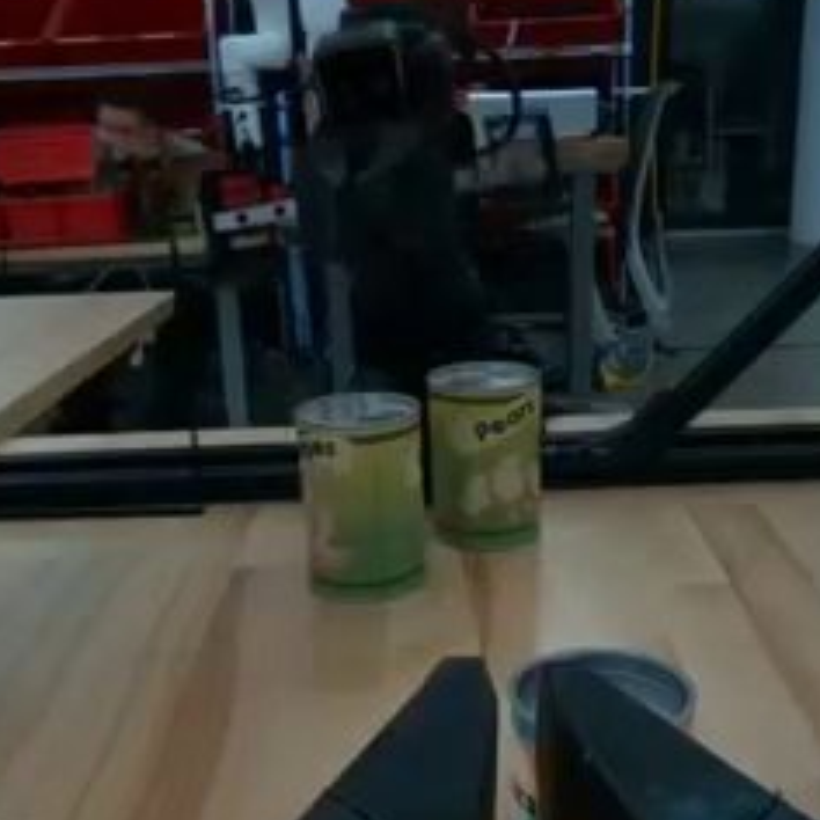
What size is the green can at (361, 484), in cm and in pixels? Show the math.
True size ≈ 11.1 cm
Opposite edges: (356, 393), (369, 597)
Size in the image = √((369 - 356)² + (597 - 393)²) = 204 px
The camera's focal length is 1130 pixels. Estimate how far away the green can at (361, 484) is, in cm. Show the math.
Depth = focal length × true size / size in the image = 1130 × 11.1 / 204 = 61.5 cm
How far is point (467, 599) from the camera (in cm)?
60.8
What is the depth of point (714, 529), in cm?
68.8
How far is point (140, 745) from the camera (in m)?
0.48
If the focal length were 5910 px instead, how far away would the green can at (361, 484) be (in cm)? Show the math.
Depth = focal length × true size / size in the image = 5910 × 11.1 / 204 = 321.6 cm
